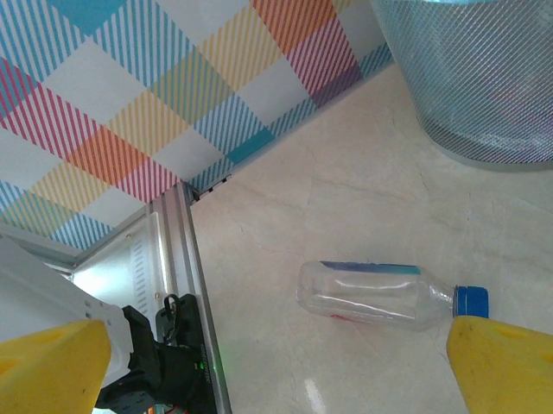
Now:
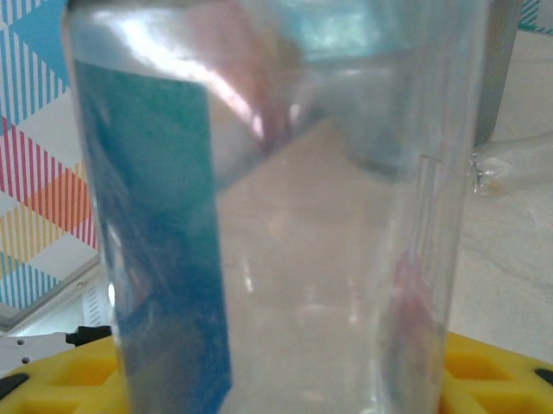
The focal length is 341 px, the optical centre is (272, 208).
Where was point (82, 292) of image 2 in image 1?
[130, 244]
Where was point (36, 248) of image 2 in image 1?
[86, 200]
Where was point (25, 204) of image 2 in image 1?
[67, 161]
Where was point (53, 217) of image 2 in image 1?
[96, 173]
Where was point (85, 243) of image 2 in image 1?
[132, 196]
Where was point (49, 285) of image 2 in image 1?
[104, 232]
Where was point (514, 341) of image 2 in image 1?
out of view
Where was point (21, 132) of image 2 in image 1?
[47, 89]
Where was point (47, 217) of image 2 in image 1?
[90, 173]
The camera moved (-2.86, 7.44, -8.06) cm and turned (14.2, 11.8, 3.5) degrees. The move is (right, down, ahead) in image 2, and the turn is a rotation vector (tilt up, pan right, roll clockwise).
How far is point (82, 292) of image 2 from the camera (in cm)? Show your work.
In image 1: (130, 244)
Lens distortion: small
Corrected for the turn = (130, 244) rotated by (-14.2, -11.8, -3.5) degrees = (30, 357)
Disparity in y = 357 − 292 = 65 px
Pixels from centre = 357 − 208 = 149 px
Depth = (focal length × move down − pixels from centre × move ahead) ÷ disparity = (341 × 7.44 − 149 × (-8.06)) ÷ 65 = (2537.04 − (-1200.94)) ÷ 65 = 3737.98 ÷ 65 = 57.5 cm
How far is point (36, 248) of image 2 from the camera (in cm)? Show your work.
In image 1: (86, 200)
Lens distortion: small
Corrected for the turn = (86, 200) rotated by (-14.2, -11.8, -3.5) degrees = (-24, 308)
Disparity in x = -24 − 36 = -60 px
Pixels from centre = -24 − 272 = -296 px
Depth = (focal length × move right − pixels from centre × move ahead) ÷ disparity = (341 × (-2.86) − (-296) × (-8.06)) ÷ (-60) = (-975.26 − 2385.76) ÷ (-60) = -3361.02 ÷ (-60) = 56.0 cm
